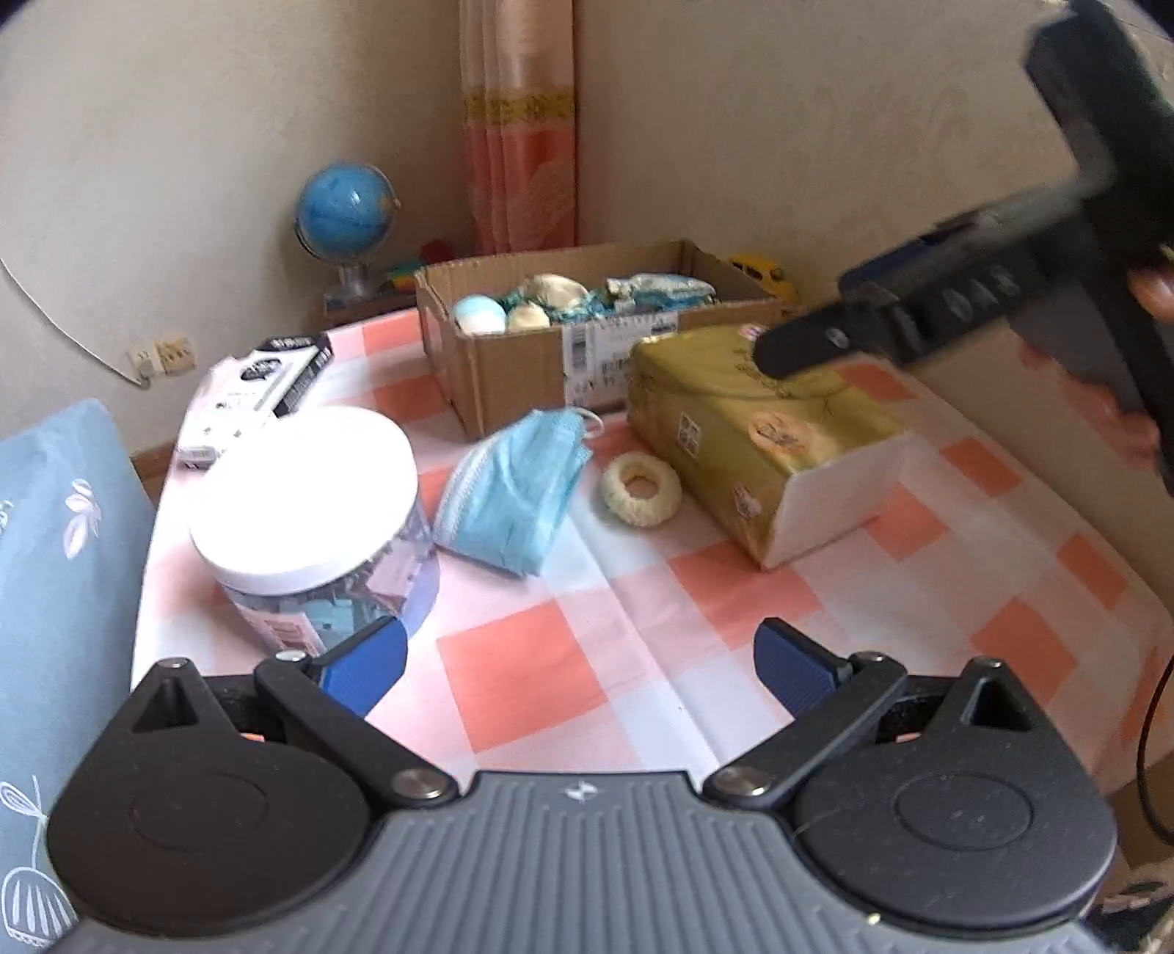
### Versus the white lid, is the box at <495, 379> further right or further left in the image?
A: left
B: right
B: right

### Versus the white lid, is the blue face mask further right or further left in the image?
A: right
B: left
A: right

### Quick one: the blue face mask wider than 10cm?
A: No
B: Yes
A: No

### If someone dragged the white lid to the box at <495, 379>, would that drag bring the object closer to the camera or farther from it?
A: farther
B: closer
A: farther

